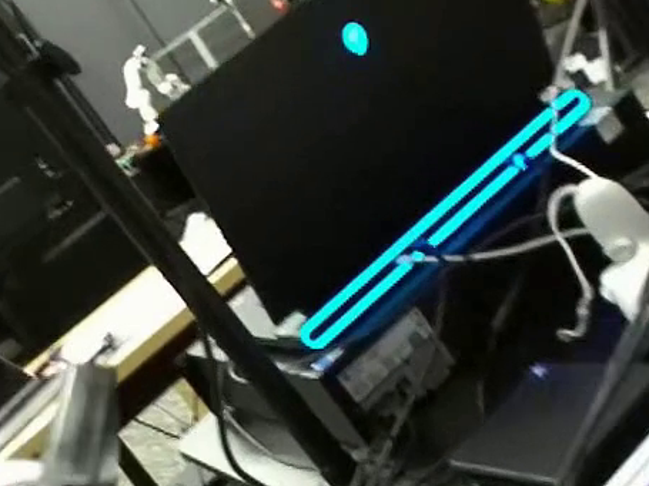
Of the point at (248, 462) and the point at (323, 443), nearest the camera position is the point at (323, 443).
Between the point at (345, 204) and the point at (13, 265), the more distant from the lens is the point at (13, 265).
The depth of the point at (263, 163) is 92 centimetres.
